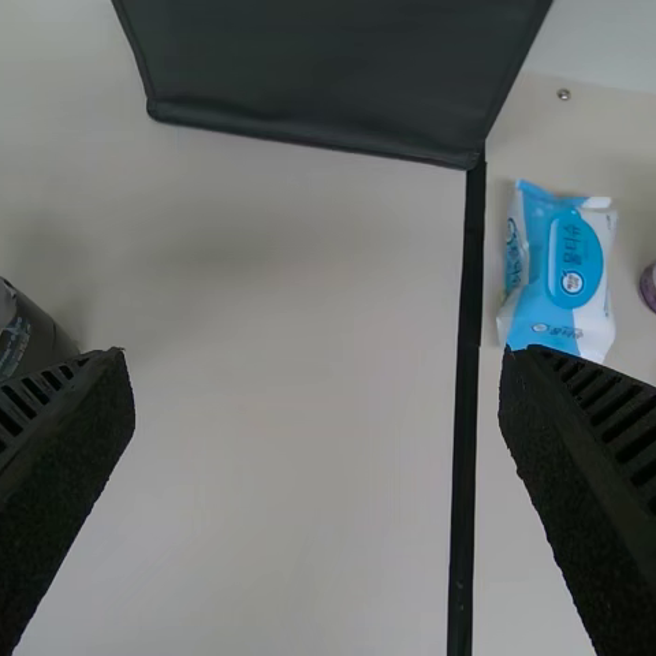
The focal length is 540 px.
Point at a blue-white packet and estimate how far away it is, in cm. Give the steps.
Pixel: (559, 238)
Endpoints: (505, 265), (607, 276)
Span in pixels = √((607 - 505)² + (276 - 265)²) = 103 px
Actual span ≈ 7.9 cm
Distance = focal length · actual span / span in pixels = 540 · 7.9 / 103 = 41.4 cm
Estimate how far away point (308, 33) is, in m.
0.370
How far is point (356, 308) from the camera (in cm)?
43.5
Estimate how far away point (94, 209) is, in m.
0.436
